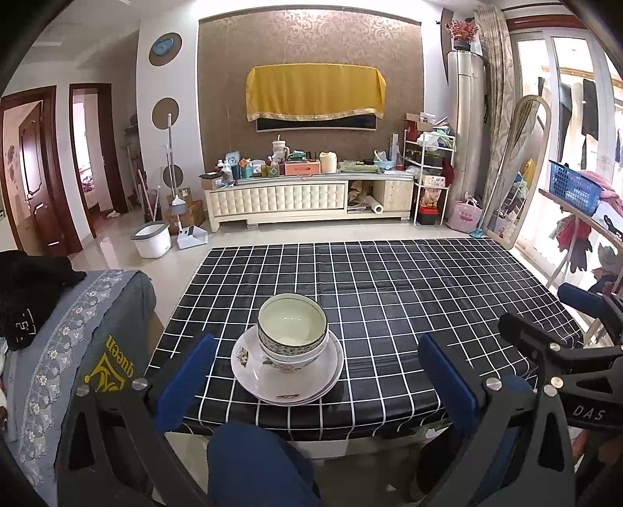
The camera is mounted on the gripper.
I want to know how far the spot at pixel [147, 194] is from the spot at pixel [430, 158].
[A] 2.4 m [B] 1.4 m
[A]
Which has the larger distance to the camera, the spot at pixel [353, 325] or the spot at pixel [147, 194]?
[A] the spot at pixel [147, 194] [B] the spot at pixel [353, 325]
[A]
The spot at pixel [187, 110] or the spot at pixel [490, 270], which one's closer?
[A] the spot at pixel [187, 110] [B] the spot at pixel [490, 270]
[B]
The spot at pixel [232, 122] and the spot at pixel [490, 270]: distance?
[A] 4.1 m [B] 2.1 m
[B]
